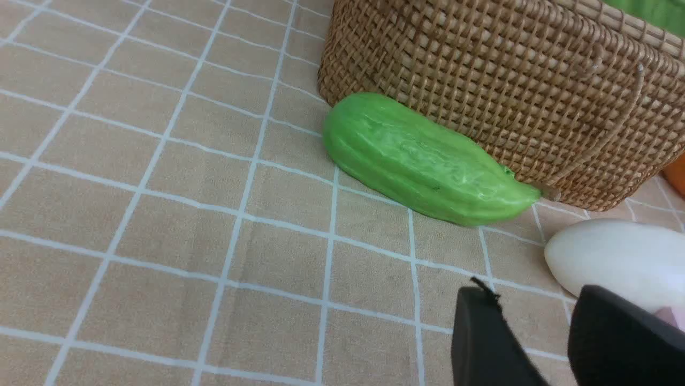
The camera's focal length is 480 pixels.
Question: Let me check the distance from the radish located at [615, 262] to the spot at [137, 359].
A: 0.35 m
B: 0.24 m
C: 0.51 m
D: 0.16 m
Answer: B

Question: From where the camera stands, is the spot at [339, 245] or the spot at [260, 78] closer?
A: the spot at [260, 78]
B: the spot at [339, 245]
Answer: B

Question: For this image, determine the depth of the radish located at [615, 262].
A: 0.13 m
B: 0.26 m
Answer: B

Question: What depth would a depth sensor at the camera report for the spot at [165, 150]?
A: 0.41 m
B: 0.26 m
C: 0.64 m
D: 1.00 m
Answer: B

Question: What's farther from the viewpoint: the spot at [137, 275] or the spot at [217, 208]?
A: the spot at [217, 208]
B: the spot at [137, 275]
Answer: A

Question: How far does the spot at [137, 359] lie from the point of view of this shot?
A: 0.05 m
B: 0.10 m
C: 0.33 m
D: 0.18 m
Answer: D

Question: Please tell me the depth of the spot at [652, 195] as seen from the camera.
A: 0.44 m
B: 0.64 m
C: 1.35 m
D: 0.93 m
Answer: A

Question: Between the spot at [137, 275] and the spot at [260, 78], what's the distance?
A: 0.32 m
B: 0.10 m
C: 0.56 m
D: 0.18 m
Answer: D

